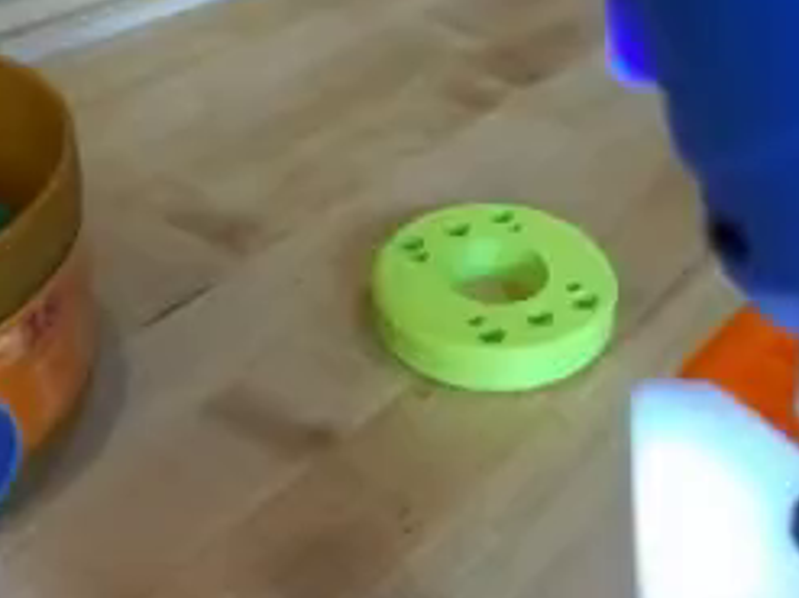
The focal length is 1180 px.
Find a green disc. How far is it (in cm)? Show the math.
Position in the image: (490, 273)
Edges: (373, 297), (616, 297)
Apparent size = 616 - 373 = 243 px
Actual size ≈ 8.5 cm
Depth = focal length * actual size / apparent size = 1180 * 8.5 / 243 = 41.3 cm
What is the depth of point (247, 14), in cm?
60.7
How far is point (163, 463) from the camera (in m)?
0.364
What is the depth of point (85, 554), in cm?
33.4
